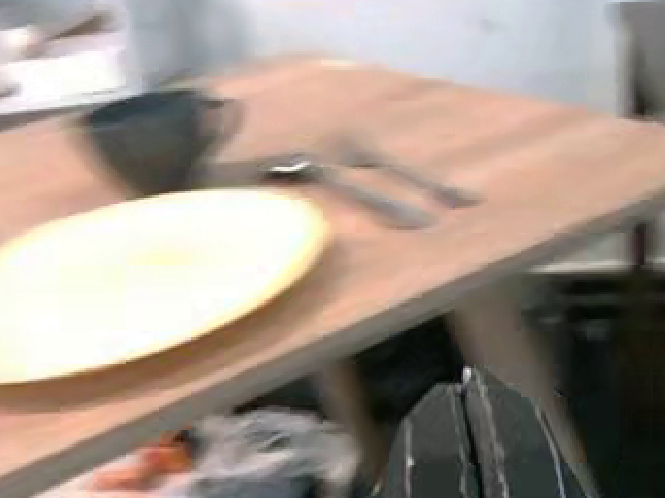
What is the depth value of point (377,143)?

roughly 58.3 cm

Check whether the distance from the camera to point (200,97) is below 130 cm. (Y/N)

Y

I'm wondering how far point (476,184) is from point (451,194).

roughly 2.1 cm

